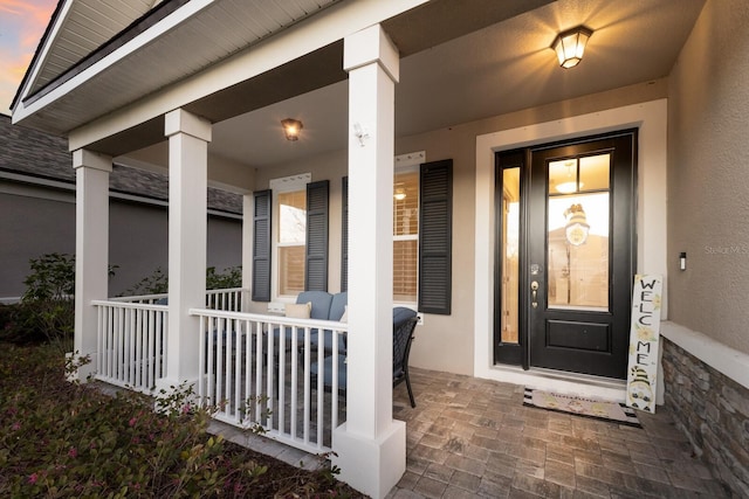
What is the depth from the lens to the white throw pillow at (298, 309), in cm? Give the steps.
Edges: (284, 310), (311, 310)
Actual size across the line of sight: about 31.3 cm
Size in the image = 311 - 284 = 27 px
Focal length: about 310 px
Depth = focal length * actual size / size in the image = 310 * 31.3 / 27 = 359.4 cm
